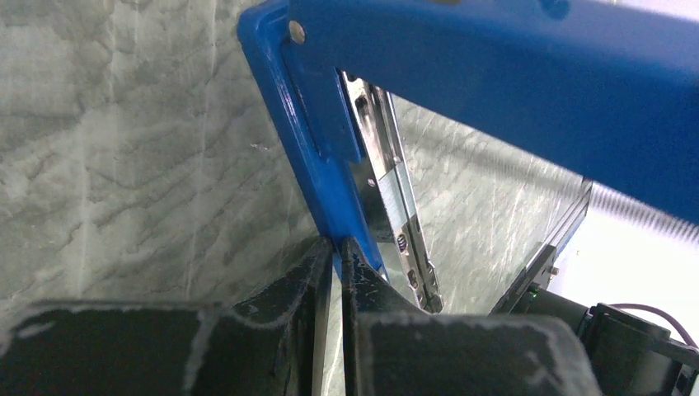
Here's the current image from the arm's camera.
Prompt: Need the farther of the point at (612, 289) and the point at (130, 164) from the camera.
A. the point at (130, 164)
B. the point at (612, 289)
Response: B

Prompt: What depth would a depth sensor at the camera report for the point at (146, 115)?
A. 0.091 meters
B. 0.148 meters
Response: A

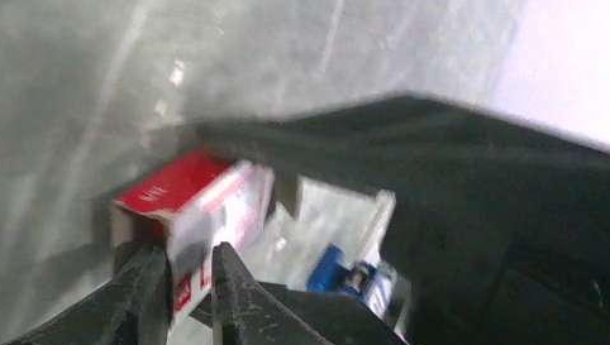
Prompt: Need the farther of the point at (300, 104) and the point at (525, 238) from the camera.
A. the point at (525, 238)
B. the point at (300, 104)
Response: B

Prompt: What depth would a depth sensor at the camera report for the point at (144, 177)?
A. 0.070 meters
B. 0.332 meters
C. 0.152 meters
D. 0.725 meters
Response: C

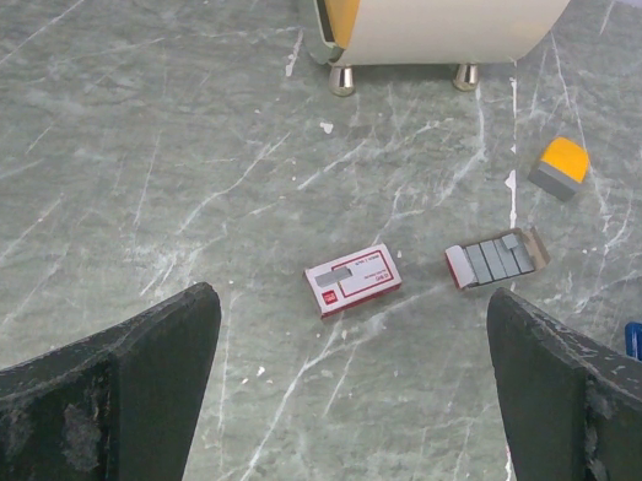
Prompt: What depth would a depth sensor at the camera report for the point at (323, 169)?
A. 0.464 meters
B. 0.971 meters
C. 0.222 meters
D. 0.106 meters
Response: A

